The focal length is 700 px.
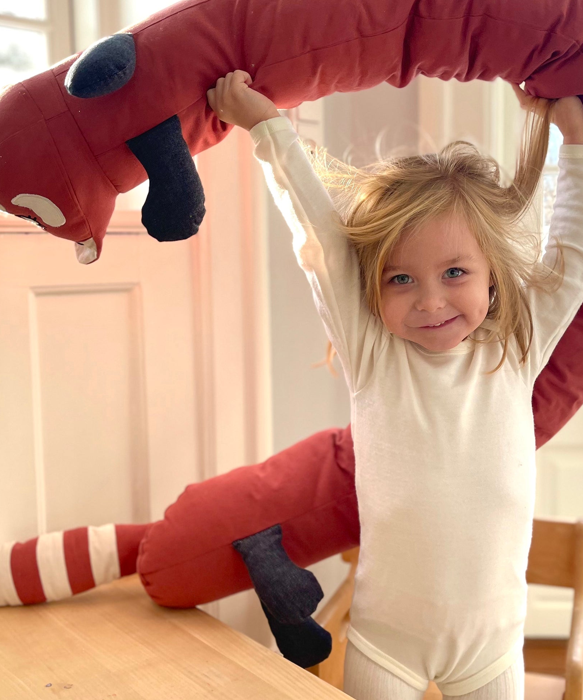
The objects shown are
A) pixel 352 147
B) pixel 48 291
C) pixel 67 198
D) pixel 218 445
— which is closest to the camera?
pixel 67 198

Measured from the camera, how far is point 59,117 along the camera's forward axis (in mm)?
693

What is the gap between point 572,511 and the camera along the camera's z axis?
5.81ft

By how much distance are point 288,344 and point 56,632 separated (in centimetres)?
71

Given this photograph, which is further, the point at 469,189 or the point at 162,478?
the point at 162,478

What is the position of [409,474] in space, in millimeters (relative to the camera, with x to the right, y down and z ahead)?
(133, 140, 789)

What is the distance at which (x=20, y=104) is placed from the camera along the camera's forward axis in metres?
0.69

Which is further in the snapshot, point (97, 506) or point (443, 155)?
point (97, 506)

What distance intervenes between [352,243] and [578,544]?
0.63 metres

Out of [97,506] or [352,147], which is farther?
[352,147]

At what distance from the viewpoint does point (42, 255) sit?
104cm

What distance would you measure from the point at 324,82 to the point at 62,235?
0.33 meters

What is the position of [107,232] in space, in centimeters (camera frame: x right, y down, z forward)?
(-29, -19, 110)

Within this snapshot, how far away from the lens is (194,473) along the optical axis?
126cm

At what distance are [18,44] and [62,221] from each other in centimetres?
62

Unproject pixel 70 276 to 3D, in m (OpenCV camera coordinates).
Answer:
(-0.34, -0.11, 1.07)

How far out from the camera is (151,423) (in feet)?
3.91

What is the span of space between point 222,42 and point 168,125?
0.10 m

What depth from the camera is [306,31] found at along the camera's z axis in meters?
0.71

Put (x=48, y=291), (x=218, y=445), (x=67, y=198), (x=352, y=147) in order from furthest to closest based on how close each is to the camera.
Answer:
(x=352, y=147)
(x=218, y=445)
(x=48, y=291)
(x=67, y=198)

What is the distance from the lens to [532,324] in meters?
0.83

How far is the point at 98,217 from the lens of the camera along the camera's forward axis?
2.49 ft

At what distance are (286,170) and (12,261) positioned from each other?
0.47 m
